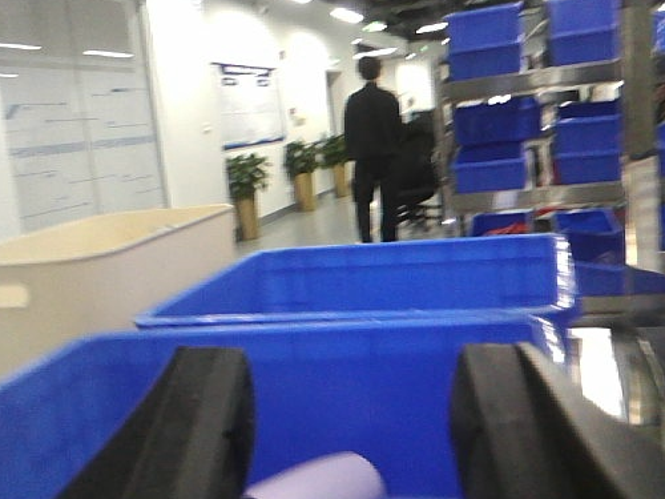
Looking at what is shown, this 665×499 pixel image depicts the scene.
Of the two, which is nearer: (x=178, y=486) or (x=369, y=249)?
(x=178, y=486)

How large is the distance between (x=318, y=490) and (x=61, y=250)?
2.086 feet

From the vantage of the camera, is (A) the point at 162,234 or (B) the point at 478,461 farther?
(A) the point at 162,234

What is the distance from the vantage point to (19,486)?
51.0 cm

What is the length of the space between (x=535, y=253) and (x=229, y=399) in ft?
2.521

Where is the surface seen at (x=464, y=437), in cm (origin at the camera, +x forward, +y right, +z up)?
(10.3, 2.0, -2.9)

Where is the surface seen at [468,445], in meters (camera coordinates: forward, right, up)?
(0.101, 0.021, -0.029)

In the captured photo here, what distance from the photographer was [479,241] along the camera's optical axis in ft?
2.759

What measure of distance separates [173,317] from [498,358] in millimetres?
609

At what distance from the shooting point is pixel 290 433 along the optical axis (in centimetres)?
58.3

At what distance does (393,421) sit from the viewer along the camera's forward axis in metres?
0.556

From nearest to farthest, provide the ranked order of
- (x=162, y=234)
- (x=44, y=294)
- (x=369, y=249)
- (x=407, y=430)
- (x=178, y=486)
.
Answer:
(x=178, y=486) < (x=407, y=430) < (x=44, y=294) < (x=162, y=234) < (x=369, y=249)

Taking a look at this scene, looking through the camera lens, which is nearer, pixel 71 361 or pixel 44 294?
pixel 71 361

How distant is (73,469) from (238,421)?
530 millimetres

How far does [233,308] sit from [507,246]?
0.352 metres

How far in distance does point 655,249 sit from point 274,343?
1.648 ft

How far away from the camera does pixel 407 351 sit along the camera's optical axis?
0.538 metres

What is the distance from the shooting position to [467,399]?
10.4cm

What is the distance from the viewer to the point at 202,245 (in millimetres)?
848

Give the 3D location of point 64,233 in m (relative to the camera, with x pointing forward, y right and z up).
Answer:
(0.966, -0.388, 0.024)

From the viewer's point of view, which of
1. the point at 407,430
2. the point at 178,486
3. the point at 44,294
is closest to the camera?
the point at 178,486

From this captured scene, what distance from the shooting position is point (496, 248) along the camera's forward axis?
834 millimetres

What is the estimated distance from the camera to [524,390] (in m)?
0.102
